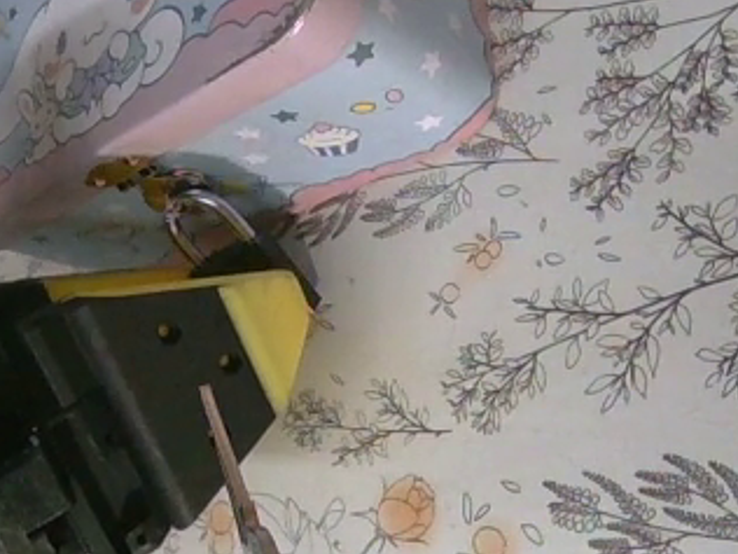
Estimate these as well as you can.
Q1. how about the point at (216, 143), is it farther than 19 inches from the camera
(Y/N)
A1. N.

Q2. How long would a straight line from the point at (216, 143) to the point at (78, 487) be? (in inches)
A2. About 3.6 inches.

Q3. When you look at this picture and think about how far things are from the camera, which would you say is nearer, the point at (344, 417) or the point at (582, 326)?
A3. The point at (582, 326).

Q4. The point at (78, 487) and the point at (82, 164): which one is nearer to the camera?
A4. The point at (78, 487).

Q5. How far does the point at (5, 323) lie from the point of view of this shot? (in inches)
A5. About 8.2 inches.

Q6. how far away is the point at (706, 506) from the camera in this shot
(in inches)
A6. About 7.6 inches.

